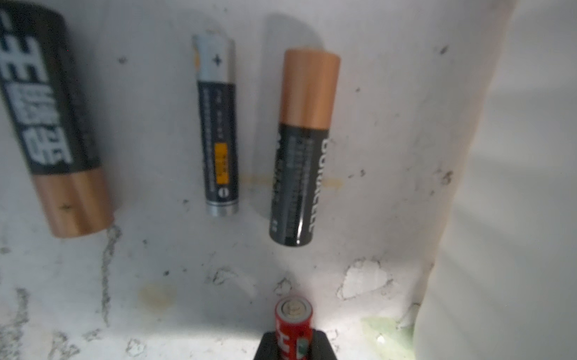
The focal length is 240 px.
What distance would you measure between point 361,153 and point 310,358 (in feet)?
0.225

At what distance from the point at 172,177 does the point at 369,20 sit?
0.069 meters

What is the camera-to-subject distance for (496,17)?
6.7cm

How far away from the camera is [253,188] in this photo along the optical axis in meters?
0.076

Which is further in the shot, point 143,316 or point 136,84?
point 143,316

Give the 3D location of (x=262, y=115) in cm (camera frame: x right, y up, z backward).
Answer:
(-0.7, 1.7, -7.0)

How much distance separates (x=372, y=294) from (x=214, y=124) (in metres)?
0.084

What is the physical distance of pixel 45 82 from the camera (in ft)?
0.177

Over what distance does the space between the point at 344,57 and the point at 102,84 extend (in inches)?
2.52

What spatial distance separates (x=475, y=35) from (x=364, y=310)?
0.096 metres

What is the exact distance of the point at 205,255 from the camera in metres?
0.082

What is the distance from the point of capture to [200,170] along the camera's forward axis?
2.88 inches

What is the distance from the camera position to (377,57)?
0.223 ft

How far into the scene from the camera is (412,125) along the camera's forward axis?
75mm

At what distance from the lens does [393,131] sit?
0.075 meters

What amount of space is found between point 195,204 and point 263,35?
0.050 meters

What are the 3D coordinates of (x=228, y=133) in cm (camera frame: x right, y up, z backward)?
(-1.6, 1.1, -6.4)

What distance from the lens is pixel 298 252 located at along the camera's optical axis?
8.4 cm

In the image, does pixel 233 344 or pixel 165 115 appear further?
pixel 233 344

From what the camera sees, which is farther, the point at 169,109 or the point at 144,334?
the point at 144,334

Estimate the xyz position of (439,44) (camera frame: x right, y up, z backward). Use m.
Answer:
(0.043, 0.035, -0.068)
